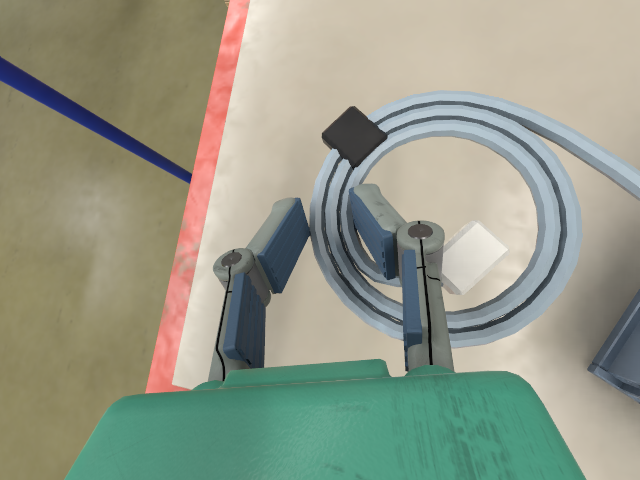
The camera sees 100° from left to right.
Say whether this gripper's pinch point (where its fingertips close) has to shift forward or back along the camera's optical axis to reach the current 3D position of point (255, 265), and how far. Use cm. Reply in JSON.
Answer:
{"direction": "back", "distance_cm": 2.5}

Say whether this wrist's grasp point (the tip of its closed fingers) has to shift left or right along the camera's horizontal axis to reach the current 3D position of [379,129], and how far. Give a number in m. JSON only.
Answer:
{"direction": "right", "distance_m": 0.026}

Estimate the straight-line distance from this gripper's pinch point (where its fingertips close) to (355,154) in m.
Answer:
0.04

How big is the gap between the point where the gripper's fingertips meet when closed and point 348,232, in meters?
0.01

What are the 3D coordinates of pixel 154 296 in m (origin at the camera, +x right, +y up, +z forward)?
(-0.804, -0.274, 1.312)

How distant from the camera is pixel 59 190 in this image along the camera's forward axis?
5.029 feet

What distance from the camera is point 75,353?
4.413 ft

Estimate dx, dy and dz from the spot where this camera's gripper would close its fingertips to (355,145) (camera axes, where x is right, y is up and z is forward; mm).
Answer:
(14, 40, 11)

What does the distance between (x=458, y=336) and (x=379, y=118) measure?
0.11 metres

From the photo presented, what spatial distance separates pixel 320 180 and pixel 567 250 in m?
0.11

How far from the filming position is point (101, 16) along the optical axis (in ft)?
5.56

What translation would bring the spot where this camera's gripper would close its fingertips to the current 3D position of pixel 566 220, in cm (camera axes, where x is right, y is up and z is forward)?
(10.3, 0.0, -1.0)

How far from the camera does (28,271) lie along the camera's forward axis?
1.48m

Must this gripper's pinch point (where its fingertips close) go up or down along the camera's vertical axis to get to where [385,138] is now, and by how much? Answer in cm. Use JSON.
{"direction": "up", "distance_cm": 4.3}

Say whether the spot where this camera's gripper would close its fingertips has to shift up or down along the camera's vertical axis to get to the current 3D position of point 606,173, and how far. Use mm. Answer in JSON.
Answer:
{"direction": "up", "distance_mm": 21}

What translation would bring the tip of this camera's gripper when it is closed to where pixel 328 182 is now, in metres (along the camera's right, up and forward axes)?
(0.000, 0.022, 0.014)

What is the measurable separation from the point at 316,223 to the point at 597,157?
0.13 m

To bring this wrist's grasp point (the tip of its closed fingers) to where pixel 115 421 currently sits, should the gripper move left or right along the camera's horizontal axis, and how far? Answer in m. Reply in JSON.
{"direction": "left", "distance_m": 0.038}

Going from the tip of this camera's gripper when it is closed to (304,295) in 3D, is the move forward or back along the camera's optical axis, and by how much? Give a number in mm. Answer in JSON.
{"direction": "forward", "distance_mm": 143}

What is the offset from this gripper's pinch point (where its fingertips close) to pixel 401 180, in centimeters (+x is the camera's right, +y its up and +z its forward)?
(7.7, 5.1, 14.3)
